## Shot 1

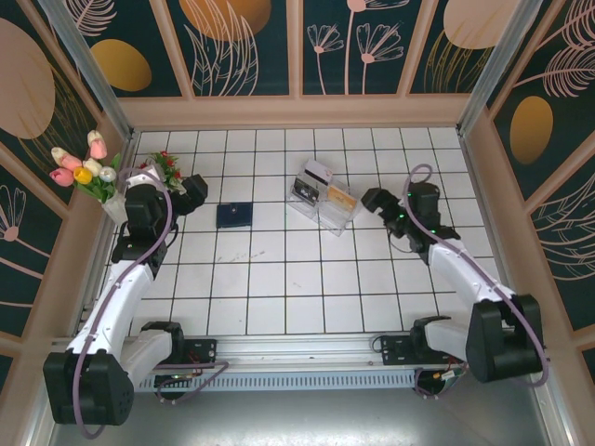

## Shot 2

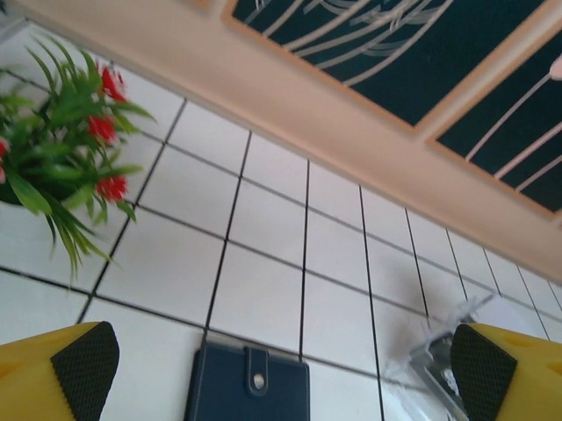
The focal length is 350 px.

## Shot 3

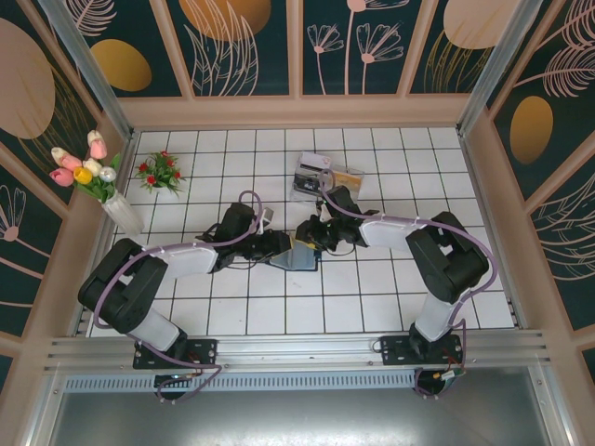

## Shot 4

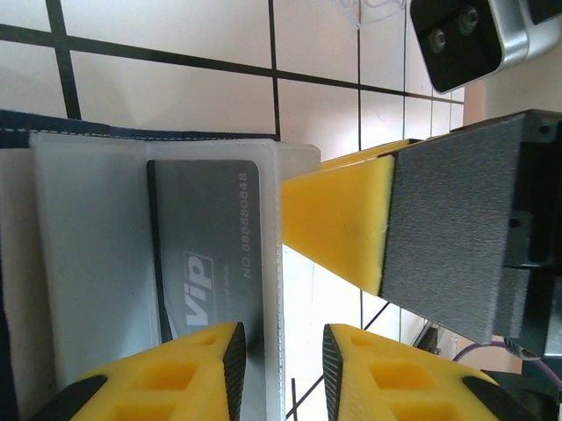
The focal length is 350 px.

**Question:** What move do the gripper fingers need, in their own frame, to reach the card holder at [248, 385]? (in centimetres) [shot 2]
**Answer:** 2.7 centimetres left, 18.0 centimetres down, 12.1 centimetres forward.

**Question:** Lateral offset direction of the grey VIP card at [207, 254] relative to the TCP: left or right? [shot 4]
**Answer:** Left.

